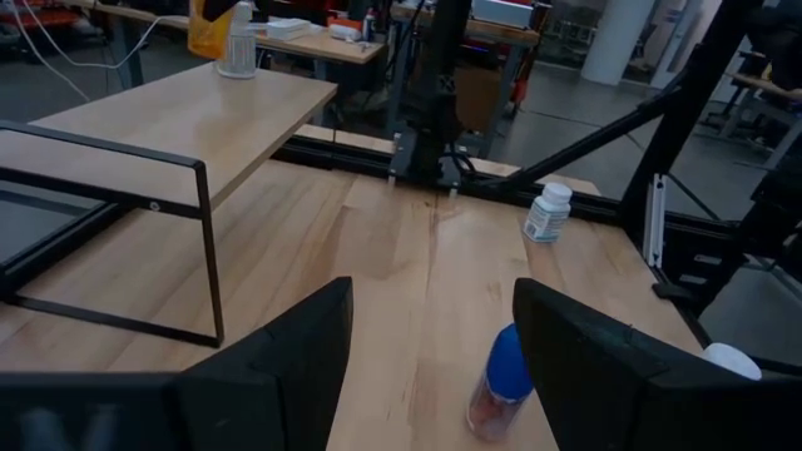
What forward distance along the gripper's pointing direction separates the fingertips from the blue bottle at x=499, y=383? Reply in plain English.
The axial distance from the jaws to the blue bottle at x=499, y=383 is 14.7 centimeters.
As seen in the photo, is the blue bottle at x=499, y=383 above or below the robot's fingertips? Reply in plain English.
The blue bottle at x=499, y=383 appears below the robot's fingertips in the photo.
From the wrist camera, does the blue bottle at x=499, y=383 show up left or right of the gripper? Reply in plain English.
With the gripper as reference, the blue bottle at x=499, y=383 sits to the right.
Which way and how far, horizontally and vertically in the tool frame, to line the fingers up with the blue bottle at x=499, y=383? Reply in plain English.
The sideways and vertical offset from the gripper's axis to the blue bottle at x=499, y=383 is 6.0 centimeters to the right and 15.5 centimeters down.
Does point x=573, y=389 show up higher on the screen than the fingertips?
No.
